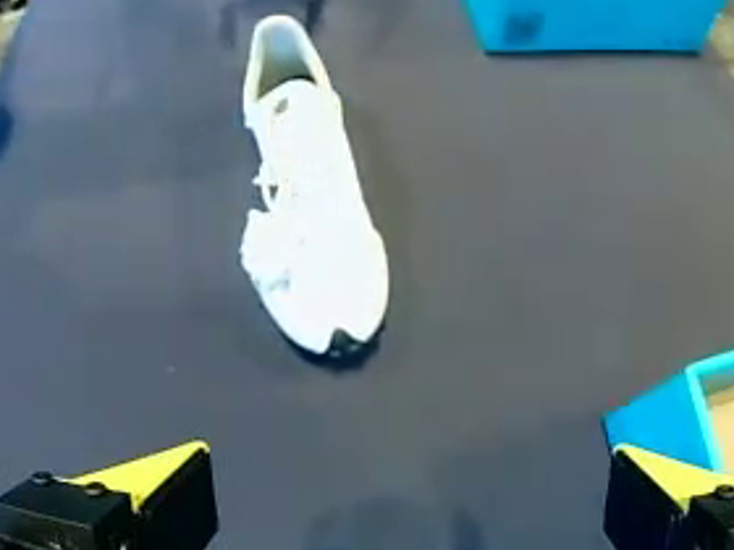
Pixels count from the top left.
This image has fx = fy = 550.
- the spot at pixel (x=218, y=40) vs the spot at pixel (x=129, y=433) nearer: spot at pixel (x=129, y=433)
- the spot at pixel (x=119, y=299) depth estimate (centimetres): 46.2
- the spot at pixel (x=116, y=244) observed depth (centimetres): 48.6
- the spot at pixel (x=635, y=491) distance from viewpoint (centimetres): 9.8
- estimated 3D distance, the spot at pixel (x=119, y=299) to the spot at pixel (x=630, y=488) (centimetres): 45.6
